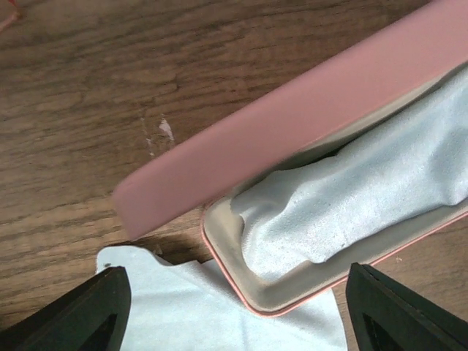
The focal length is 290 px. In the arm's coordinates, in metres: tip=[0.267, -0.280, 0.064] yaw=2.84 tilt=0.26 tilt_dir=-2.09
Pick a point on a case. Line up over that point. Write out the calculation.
Case: pixel (319, 111)
Going straight down, the gripper lands at: (233, 227)
Gap right in the image ≈ 0.018 m
Gap up in the image ≈ 0.054 m
Image right, in the arm's axes = (cos(yaw), sin(yaw)) = (cos(2.84), sin(2.84)) = (-0.955, 0.297)
Image up, in the arm's axes = (-sin(yaw), cos(yaw)) = (-0.297, -0.955)
Move = gap right × image right + gap up × image up = 0.018 × (-0.955, 0.297) + 0.054 × (-0.297, -0.955) = (-0.033, -0.046) m
New position = tip + move = (0.267, -0.280) + (-0.033, -0.046) = (0.234, -0.326) m
Distance to move = √((-0.033)² + (-0.046)²) = 0.057 m
Lined up to begin with (within 0.02 m)? 0.057 ≥ 0.02, so no
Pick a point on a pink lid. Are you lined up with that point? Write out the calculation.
Pink lid: pixel (421, 47)
Going straight down, the gripper lands at: (233, 227)
Gap right in the image ≈ 0.040 m
Gap up in the image ≈ 0.068 m
Image right, in the arm's axes = (cos(yaw), sin(yaw)) = (cos(2.84), sin(2.84)) = (-0.955, 0.297)
Image up, in the arm's axes = (-sin(yaw), cos(yaw)) = (-0.297, -0.955)
Move = gap right × image right + gap up × image up = 0.040 × (-0.955, 0.297) + 0.068 × (-0.297, -0.955) = (-0.058, -0.053) m
New position = tip + move = (0.267, -0.280) + (-0.058, -0.053) = (0.209, -0.333) m
Distance to move = √((-0.058)² + (-0.053)²) = 0.079 m
Lined up (within 0.02 m)? 0.079 ≥ 0.02, so no
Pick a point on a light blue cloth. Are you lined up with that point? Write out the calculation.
Light blue cloth: pixel (186, 307)
Going straight down, the gripper lands at: (233, 227)
Gap right in the image ≈ -0.027 m
Gap up in the image ≈ -0.048 m
Image right, in the arm's axes = (cos(yaw), sin(yaw)) = (cos(2.84), sin(2.84)) = (-0.955, 0.297)
Image up, in the arm's axes = (-sin(yaw), cos(yaw)) = (-0.297, -0.955)
Move = gap right × image right + gap up × image up = -0.027 × (-0.955, 0.297) + (-0.048) × (-0.297, -0.955) = (0.040, 0.038) m
New position = tip + move = (0.267, -0.280) + (0.040, 0.038) = (0.307, -0.242) m
Distance to move = √(0.040² + 0.038²) = 0.055 m
Lined up (within 0.02 m)? 0.055 ≥ 0.02, so no
